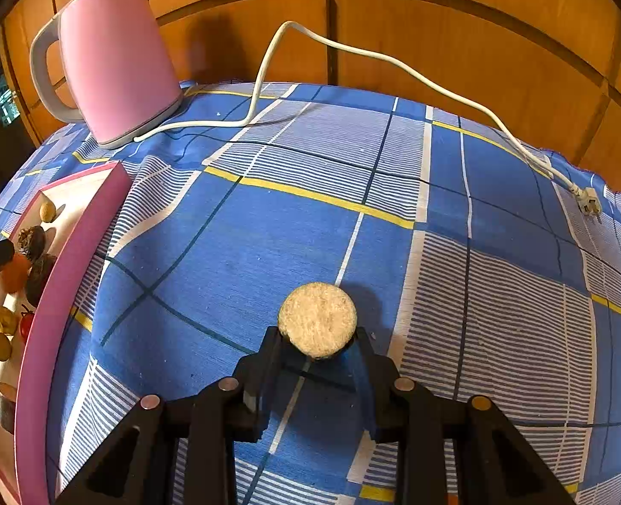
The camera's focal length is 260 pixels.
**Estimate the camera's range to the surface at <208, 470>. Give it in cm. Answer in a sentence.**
Seen from the camera, the surface at <208, 470> lies at a depth of 4.2 centimeters.

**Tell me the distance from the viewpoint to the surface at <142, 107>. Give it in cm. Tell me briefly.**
The surface at <142, 107> is at a depth of 23.6 centimeters.

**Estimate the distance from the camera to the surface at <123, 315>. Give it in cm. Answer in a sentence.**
The z-distance from the camera to the surface at <123, 315> is 11.2 centimeters.

